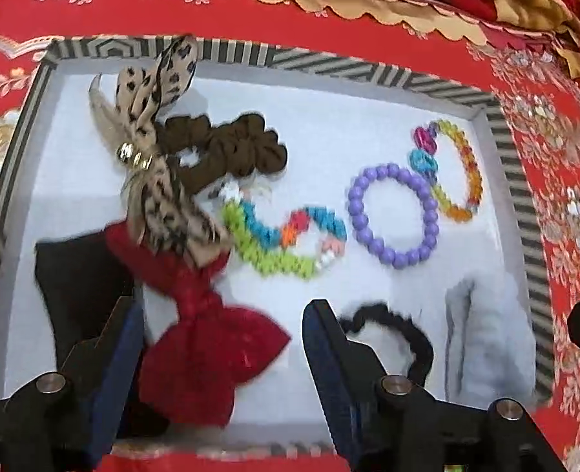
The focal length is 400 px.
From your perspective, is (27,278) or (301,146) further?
(301,146)

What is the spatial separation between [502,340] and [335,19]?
283 mm

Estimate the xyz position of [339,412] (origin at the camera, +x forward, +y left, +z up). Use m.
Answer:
(0.086, -0.013, -0.041)

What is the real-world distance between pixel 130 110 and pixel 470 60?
32.5 centimetres

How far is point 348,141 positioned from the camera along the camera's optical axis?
261mm

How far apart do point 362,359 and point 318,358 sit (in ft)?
0.056

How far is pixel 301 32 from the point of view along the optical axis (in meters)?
0.296

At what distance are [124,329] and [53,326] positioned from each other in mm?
75

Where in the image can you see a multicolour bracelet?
(285, 238)

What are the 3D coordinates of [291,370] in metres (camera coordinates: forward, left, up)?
(0.204, -0.003, -0.071)

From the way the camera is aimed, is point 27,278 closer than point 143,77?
Yes

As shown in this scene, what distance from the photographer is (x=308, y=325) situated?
0.400ft

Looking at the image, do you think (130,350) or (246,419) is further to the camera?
(246,419)

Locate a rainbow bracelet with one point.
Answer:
(459, 167)

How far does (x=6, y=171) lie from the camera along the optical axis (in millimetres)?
169

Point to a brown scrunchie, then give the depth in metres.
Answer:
(246, 148), 0.219 metres

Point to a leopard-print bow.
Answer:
(155, 154)

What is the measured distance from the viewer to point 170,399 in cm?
15.1

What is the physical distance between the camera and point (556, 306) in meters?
0.268

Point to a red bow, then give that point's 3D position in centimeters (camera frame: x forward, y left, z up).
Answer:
(214, 348), at (17.7, 3.4, -5.2)

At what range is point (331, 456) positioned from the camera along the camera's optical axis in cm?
19.6

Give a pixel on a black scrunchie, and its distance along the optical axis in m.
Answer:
[394,342], 0.223 m

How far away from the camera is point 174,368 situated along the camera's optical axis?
158mm
